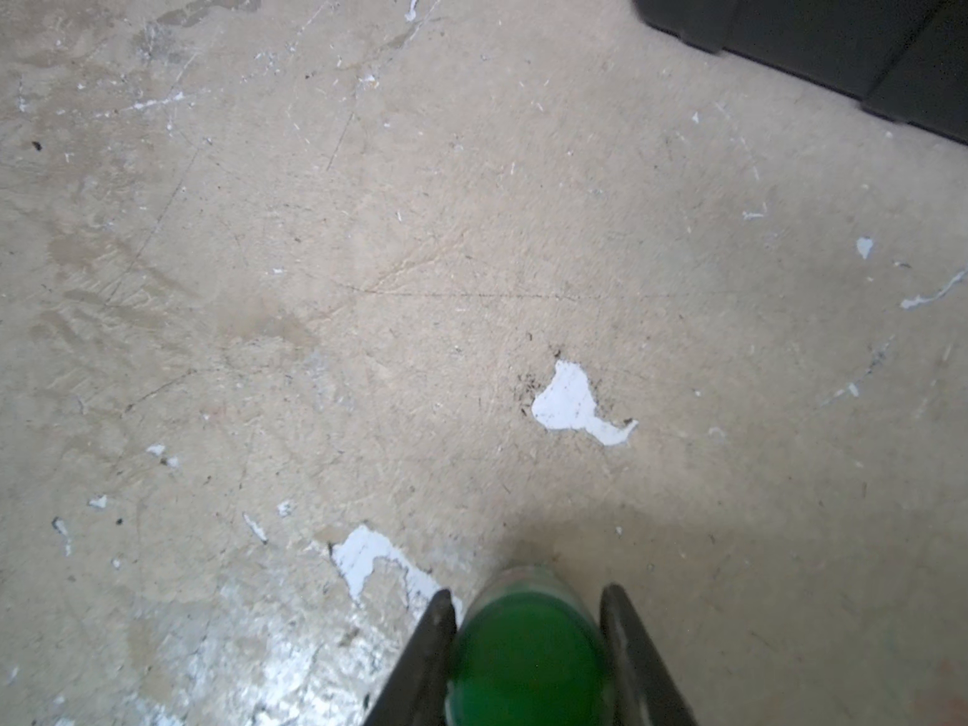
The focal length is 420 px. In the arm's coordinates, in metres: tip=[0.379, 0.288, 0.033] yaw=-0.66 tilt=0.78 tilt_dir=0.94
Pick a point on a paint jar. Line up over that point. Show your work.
Paint jar: at (527, 662)
Going straight down, the gripper lands at: (524, 613)
Error right in the image ≈ 0.002 m
Error up in the image ≈ -0.004 m
Image right, in the arm's axes = (cos(yaw), sin(yaw)) = (cos(-0.66), sin(-0.66)) = (0.790, -0.613)
Image up, in the arm's axes = (-sin(yaw), cos(yaw)) = (0.613, 0.790)
Move = error right × image right + error up × image up = 0.002 × (0.790, -0.613) + (-0.004) × (0.613, 0.790) = (-0.001, -0.004) m
Goal = tip + move = (0.379, 0.288) + (-0.001, -0.004) = (0.378, 0.284) m
Length of the move = √((-0.001)² + (-0.004)²) = 0.004 m
Lined up to begin with (within 0.02 m)? 0.004 < 0.02, so yes
